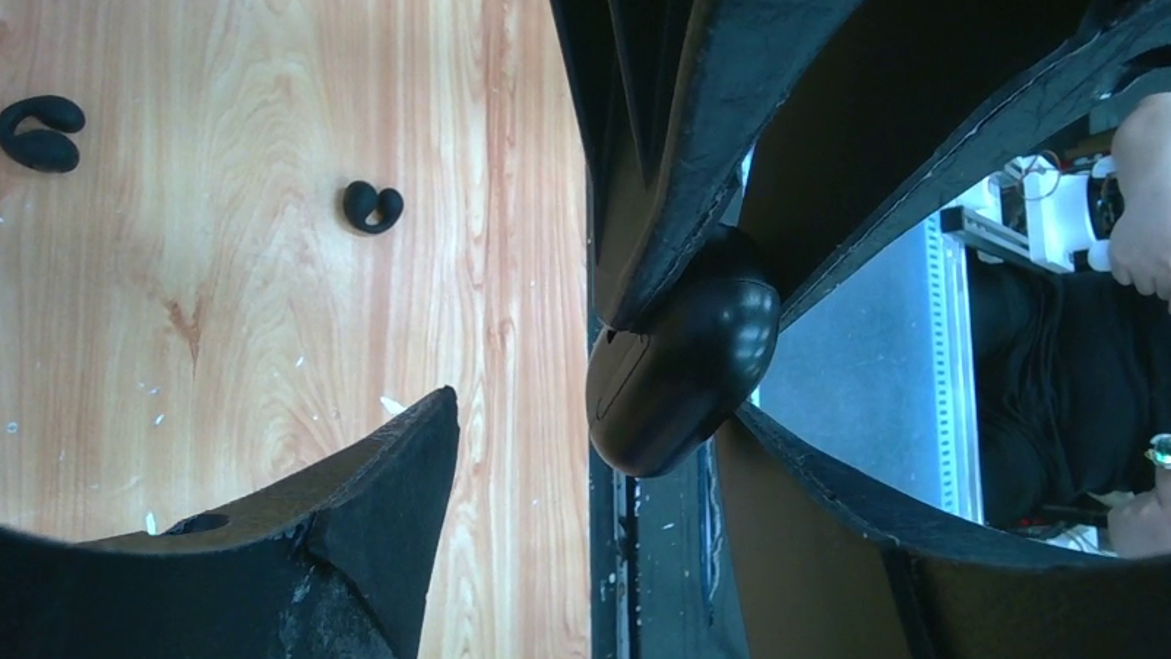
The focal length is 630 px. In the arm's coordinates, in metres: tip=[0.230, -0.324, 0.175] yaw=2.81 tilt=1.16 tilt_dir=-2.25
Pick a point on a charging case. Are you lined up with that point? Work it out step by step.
Charging case: at (683, 363)
Spot straight below the gripper: (584, 405)
Offset right in the image ≈ -0.008 m (measured parallel to the ground, though from here the point appears right of the landing spot)
Offset up in the image ≈ 0.007 m
Image right, in the arm's axes = (cos(yaw), sin(yaw)) = (cos(2.81), sin(2.81)) = (-0.946, 0.326)
Image up, in the arm's axes = (-sin(yaw), cos(yaw)) = (-0.326, -0.946)
Move = offset right * image right + offset up * image up = -0.008 * (-0.946, 0.326) + 0.007 * (-0.326, -0.946) = (0.005, -0.009) m
New position = tip + move = (0.230, -0.324) + (0.005, -0.009) = (0.235, -0.333) m
Length of the move = sqrt(0.005^2 + (-0.009)^2) = 0.010 m
Lined up (within 0.02 m)? 0.010 < 0.02, so yes
